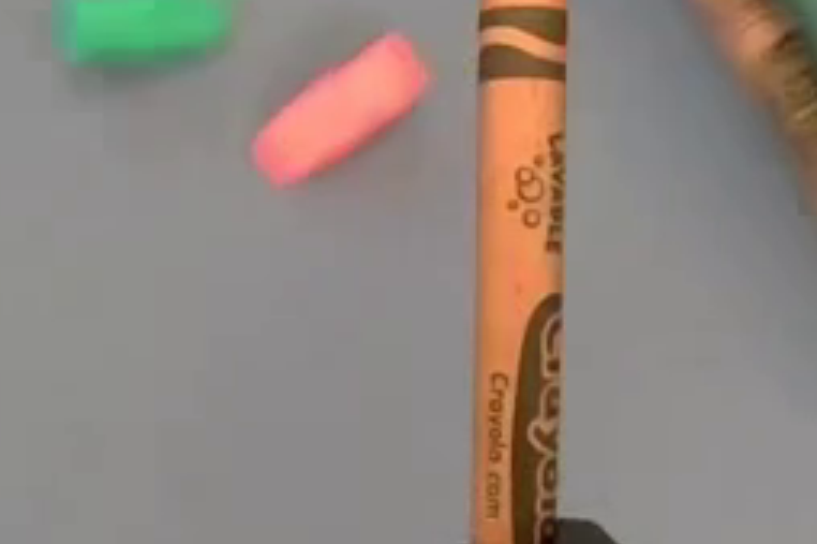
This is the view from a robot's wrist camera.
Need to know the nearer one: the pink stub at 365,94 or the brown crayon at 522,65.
Of the pink stub at 365,94 and the brown crayon at 522,65, the lower depth value goes to the brown crayon.
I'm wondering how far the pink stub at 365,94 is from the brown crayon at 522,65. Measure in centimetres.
Measured in 3D, the distance from the brown crayon at 522,65 to the pink stub at 365,94 is 6.7 cm.
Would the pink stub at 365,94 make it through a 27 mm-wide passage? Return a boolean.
True
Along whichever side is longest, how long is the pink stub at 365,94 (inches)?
In the real world, the longest dimension of the pink stub at 365,94 is about 1.1 in.
